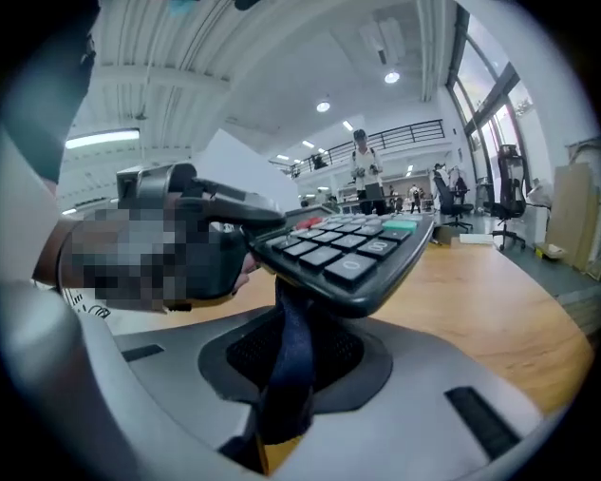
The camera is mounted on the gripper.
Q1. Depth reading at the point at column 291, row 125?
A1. 5.83 m

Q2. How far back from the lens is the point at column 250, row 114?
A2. 4.57 m

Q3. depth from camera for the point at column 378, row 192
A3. 1.33 m

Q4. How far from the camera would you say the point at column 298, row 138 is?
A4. 6.37 m

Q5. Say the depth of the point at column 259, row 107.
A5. 4.32 m

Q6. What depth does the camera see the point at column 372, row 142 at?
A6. 4.85 m

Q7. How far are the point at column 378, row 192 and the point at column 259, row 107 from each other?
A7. 6.15 m

